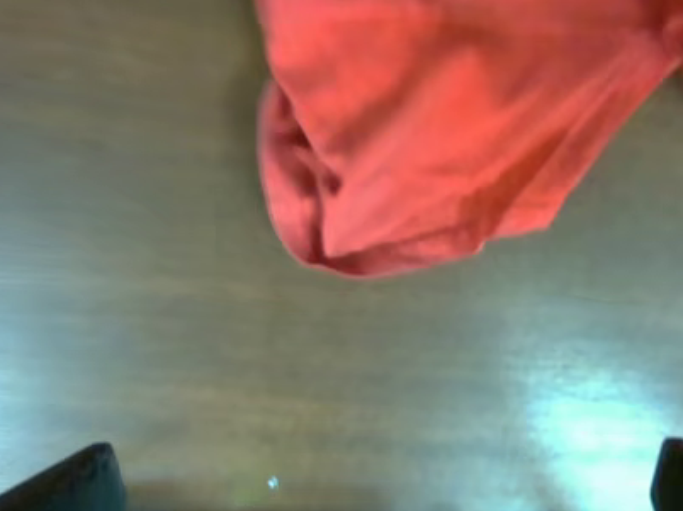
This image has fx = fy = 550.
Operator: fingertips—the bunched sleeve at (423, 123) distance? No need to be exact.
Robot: 18 centimetres
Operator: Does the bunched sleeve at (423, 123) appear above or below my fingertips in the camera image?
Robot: above
